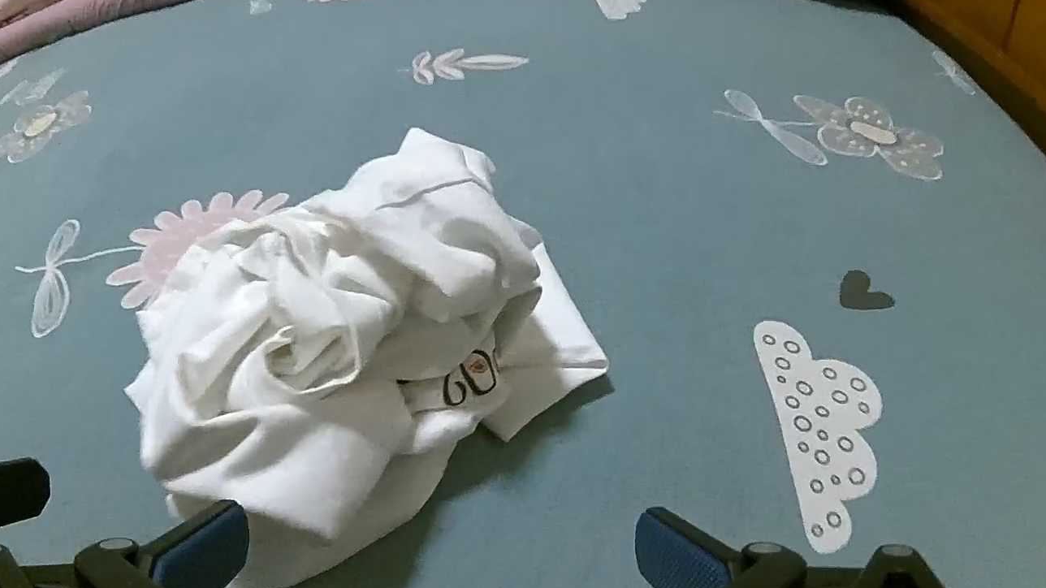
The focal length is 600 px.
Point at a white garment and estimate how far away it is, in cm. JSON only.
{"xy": [331, 341], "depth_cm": 21.0}
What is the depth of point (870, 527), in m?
0.23
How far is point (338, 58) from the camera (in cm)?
57.6
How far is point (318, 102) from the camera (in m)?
0.51
